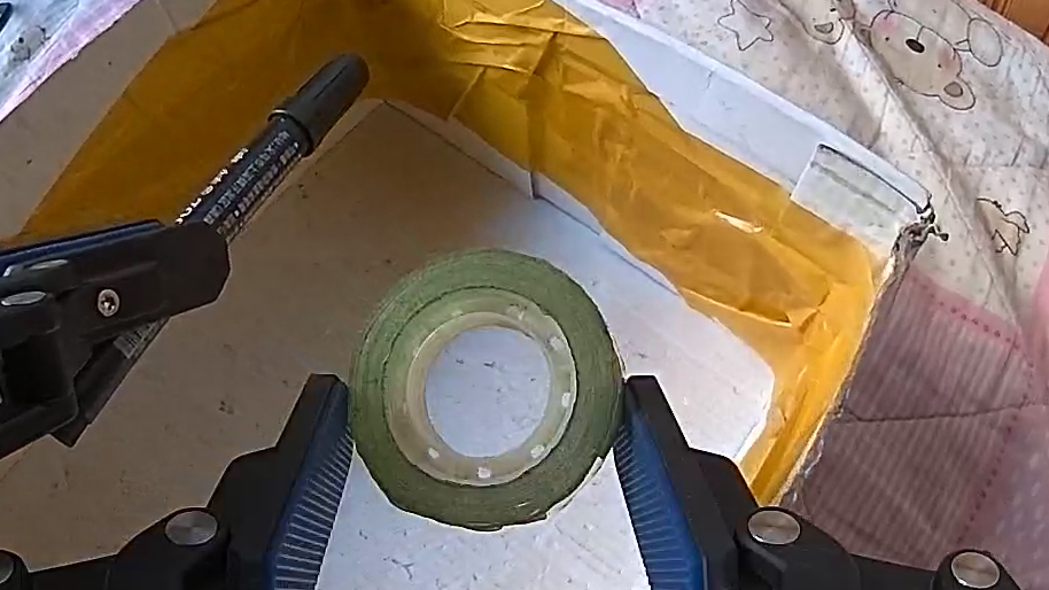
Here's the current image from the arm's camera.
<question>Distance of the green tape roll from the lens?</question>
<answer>Roughly 4.8 inches from the viewpoint.</answer>
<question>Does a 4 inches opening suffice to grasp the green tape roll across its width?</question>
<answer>yep</answer>
